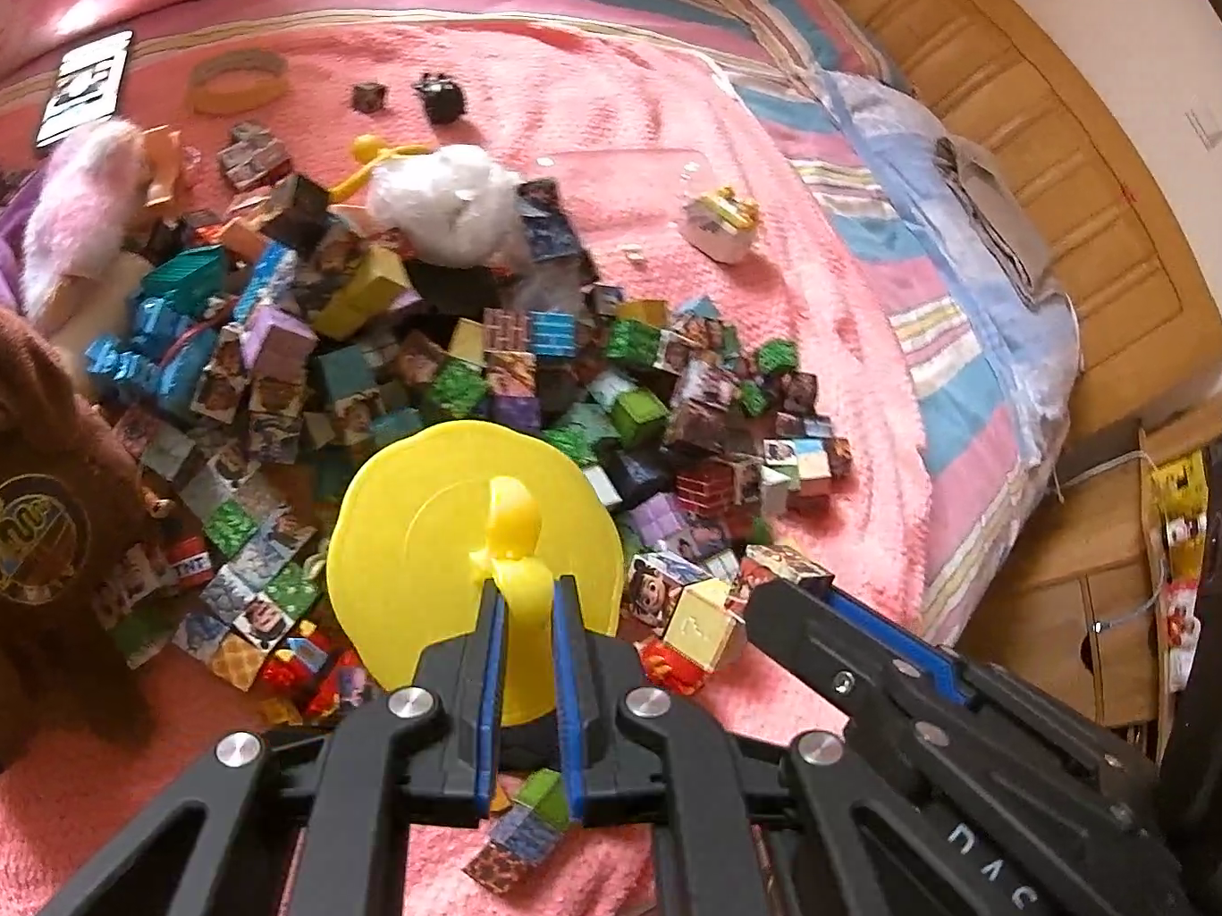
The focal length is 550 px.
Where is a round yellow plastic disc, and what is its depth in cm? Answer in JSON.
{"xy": [416, 555], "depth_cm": 12.3}
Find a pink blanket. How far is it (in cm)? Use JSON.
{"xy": [629, 88], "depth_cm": 47.0}
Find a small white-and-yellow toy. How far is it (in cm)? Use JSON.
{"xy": [724, 220], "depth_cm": 37.9}
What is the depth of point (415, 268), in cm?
26.4
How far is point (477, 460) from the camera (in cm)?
13.5
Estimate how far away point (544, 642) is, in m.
0.121
